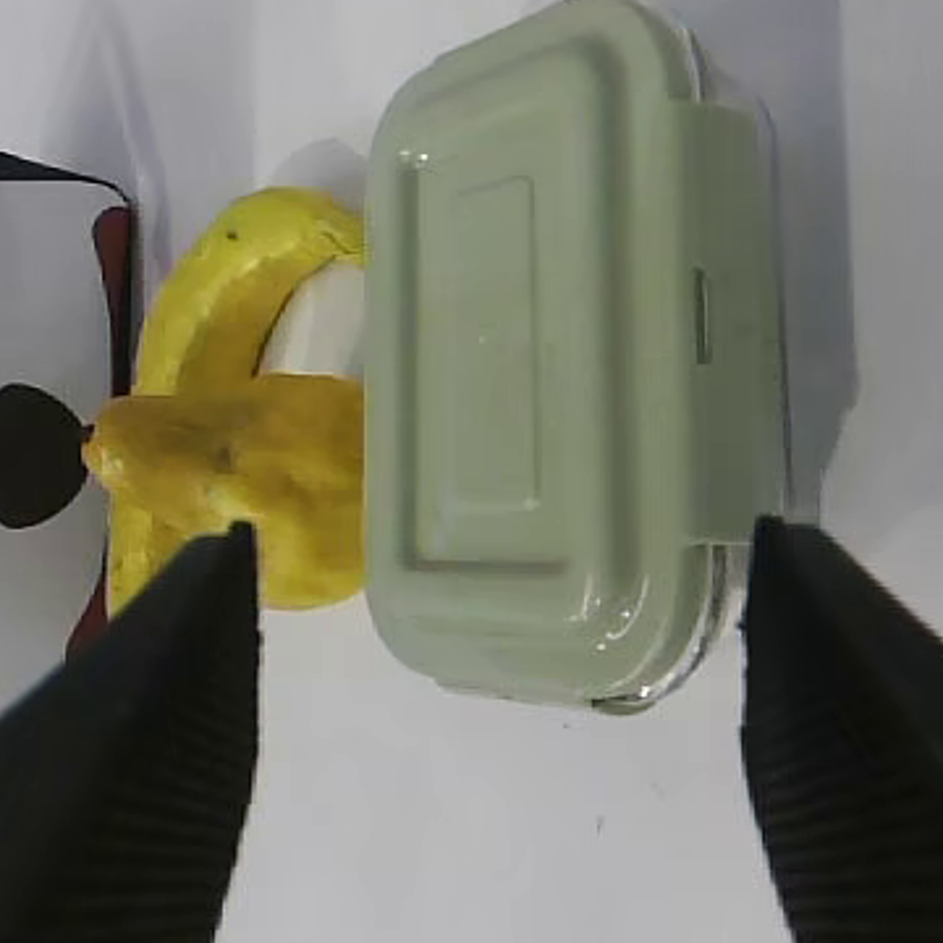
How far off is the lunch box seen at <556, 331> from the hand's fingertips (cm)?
13.3
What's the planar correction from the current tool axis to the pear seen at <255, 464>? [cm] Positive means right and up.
(-6.0, -9.7)
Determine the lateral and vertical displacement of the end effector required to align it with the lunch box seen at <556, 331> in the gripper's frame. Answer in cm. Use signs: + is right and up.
(1.4, -2.9)
